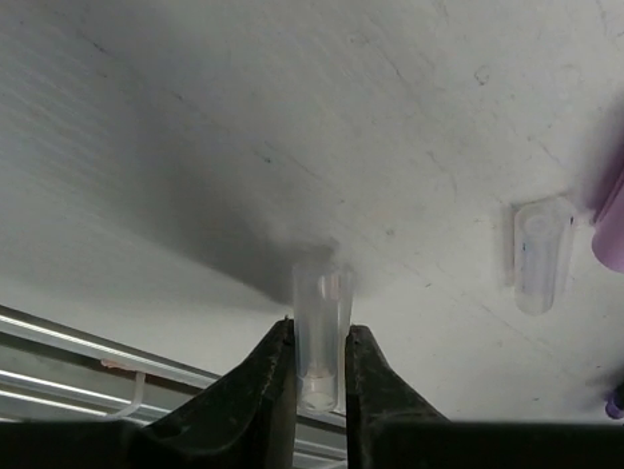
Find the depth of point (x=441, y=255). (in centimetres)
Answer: ~14.0 cm.
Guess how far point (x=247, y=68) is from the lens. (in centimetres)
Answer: ~9.1 cm.
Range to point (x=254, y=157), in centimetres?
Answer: ~10.7 cm.
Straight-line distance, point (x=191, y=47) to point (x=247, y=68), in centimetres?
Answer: ~1.0 cm.
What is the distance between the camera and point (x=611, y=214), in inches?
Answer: ~4.5 in.
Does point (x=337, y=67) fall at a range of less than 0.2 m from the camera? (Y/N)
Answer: Y.
